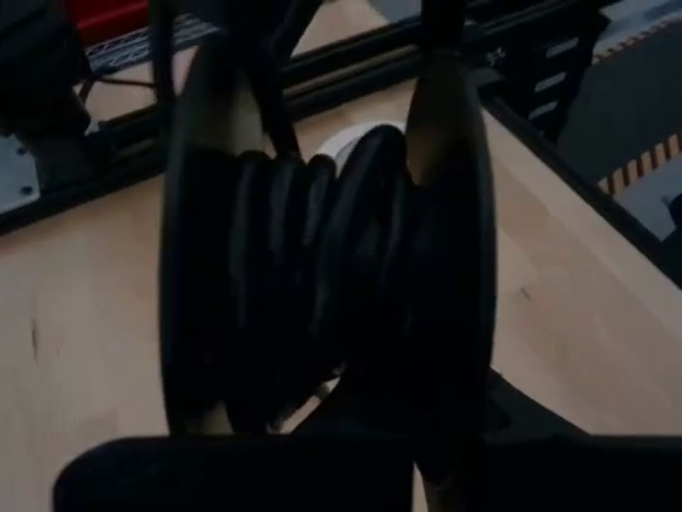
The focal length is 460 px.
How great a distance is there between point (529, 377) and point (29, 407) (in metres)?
0.31

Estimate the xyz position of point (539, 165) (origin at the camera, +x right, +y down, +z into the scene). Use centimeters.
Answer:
(16.0, -7.2, 36.0)

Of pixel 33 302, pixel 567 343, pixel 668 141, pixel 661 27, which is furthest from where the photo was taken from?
pixel 661 27

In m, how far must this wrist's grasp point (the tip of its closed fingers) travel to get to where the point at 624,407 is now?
0.22

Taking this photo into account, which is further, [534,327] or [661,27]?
[661,27]

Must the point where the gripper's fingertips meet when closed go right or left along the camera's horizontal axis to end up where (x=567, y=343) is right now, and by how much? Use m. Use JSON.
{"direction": "right", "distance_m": 0.126}

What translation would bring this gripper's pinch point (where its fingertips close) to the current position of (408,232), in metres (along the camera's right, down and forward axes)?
(-0.004, -0.024, -0.026)

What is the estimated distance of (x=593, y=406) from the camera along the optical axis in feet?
0.85

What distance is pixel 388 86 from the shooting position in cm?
43.2

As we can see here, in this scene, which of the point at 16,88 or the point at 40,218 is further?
the point at 40,218

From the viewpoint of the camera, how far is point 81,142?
376 millimetres

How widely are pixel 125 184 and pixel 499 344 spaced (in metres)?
0.32

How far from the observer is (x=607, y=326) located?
0.28 metres

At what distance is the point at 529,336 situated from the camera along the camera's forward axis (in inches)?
11.21

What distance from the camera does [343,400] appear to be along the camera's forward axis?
67 mm

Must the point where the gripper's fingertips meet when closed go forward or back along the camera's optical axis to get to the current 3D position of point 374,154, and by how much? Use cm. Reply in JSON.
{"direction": "back", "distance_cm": 2.0}

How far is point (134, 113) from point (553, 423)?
1.419ft

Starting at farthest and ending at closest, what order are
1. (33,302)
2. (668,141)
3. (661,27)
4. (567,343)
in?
(661,27) → (668,141) → (33,302) → (567,343)

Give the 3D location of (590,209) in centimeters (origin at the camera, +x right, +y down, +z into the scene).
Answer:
(18.6, -3.5, 33.1)

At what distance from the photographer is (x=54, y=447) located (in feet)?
0.91

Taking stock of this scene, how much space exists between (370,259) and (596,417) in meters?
0.24

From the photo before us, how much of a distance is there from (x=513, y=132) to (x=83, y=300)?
35.9 cm

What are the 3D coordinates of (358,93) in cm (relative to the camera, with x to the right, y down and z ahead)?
(1.7, -15.0, 42.5)

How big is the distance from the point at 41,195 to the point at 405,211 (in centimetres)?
38.2

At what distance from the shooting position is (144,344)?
1.013 ft

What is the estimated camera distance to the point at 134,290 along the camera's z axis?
33.3 centimetres

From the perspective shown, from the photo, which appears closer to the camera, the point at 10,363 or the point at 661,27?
the point at 10,363
